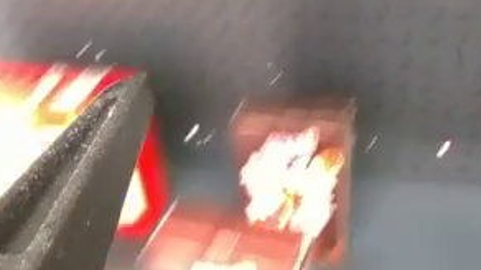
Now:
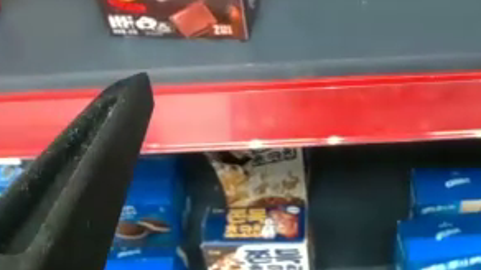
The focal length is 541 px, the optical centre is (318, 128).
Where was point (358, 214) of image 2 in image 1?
out of view
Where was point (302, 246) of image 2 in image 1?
out of view
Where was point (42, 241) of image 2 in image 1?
on the gripper
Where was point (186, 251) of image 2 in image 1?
out of view
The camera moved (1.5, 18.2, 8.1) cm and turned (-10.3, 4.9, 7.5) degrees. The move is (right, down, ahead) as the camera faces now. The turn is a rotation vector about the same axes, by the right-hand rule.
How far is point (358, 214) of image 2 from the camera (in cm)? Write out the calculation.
Match in image 1: out of view, so can't triangulate
Depth by eye ≈ 69.9 cm
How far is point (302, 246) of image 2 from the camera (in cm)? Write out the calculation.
Match in image 1: out of view, so can't triangulate
Depth by eye ≈ 52.0 cm
